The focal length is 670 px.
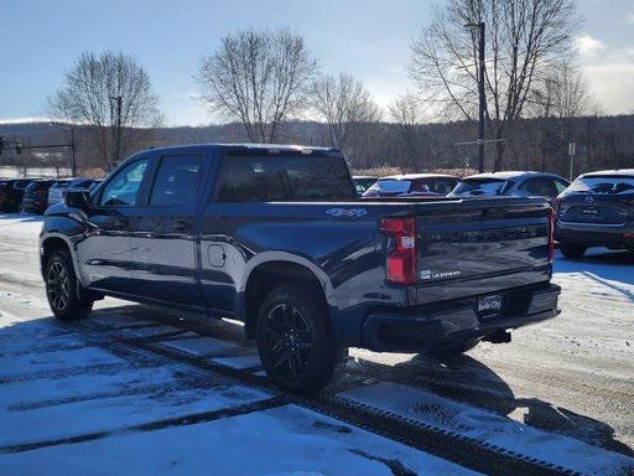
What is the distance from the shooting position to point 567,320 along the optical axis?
7242mm

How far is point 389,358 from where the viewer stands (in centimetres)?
591

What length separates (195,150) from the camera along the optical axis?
5.86 metres

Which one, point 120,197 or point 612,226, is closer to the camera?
point 120,197

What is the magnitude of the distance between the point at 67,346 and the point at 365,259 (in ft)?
11.5

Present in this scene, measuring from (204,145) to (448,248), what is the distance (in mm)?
2561

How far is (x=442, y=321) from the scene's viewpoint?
4144 mm

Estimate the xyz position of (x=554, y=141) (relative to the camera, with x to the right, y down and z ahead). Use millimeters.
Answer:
(19808, -8015, 55322)

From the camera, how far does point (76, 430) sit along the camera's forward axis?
4.14m

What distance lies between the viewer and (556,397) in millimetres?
4813

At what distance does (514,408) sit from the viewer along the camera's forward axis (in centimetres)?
458

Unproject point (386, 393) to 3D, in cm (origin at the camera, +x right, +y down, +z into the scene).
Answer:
(52, 115, 493)

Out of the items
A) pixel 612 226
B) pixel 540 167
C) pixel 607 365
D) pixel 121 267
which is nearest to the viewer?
pixel 607 365

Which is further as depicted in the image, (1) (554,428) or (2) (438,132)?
(2) (438,132)

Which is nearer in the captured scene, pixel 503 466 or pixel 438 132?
pixel 503 466

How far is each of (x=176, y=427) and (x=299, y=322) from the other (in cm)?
111

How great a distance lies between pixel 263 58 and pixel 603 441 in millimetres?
64228

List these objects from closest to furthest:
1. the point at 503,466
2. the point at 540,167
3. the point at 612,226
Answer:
1. the point at 503,466
2. the point at 612,226
3. the point at 540,167

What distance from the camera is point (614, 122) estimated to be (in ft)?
253

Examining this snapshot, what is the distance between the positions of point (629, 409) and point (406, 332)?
5.73ft

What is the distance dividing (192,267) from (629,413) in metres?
3.51

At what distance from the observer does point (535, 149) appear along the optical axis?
5202 cm

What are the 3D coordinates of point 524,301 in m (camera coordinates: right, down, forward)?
(1.52, 0.47, 4.85)
